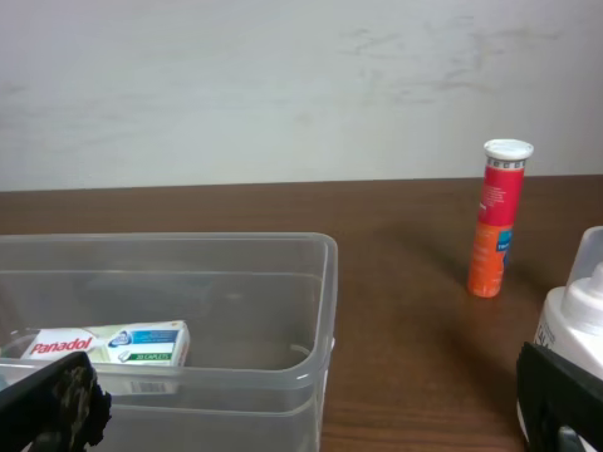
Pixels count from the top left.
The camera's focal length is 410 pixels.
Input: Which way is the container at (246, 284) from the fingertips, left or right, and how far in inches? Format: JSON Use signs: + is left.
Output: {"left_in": 1.4}
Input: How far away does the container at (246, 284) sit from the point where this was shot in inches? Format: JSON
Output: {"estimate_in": 12.6}
